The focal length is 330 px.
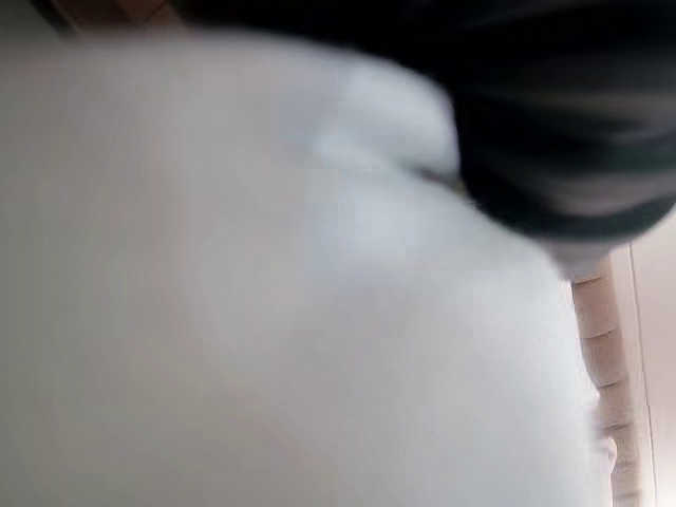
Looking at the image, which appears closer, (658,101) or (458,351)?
(658,101)

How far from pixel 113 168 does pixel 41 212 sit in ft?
0.06

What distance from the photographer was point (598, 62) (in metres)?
0.06

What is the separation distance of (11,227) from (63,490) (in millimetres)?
59

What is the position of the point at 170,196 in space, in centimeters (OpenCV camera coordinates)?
(-4.4, -1.9, 8.4)

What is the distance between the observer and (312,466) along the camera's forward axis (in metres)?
0.07

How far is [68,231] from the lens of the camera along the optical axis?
78 millimetres

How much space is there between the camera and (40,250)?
0.08 metres

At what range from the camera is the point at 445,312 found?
0.09 meters

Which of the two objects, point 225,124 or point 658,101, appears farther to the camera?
point 225,124

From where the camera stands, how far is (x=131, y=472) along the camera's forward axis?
0.223 feet

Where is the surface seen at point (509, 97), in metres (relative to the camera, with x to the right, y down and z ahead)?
(0.035, -0.038, 0.071)

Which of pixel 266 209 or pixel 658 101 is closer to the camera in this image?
pixel 658 101

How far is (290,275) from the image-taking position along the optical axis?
84 millimetres

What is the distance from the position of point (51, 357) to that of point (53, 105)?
63 millimetres

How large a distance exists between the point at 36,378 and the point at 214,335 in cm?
3.6

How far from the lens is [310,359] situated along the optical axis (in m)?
0.08

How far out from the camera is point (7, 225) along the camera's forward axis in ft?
0.25

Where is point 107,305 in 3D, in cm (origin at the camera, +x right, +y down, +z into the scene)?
(-5.4, 0.8, 7.5)

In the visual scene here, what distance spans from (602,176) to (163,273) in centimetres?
10.2

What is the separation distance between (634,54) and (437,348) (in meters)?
0.07
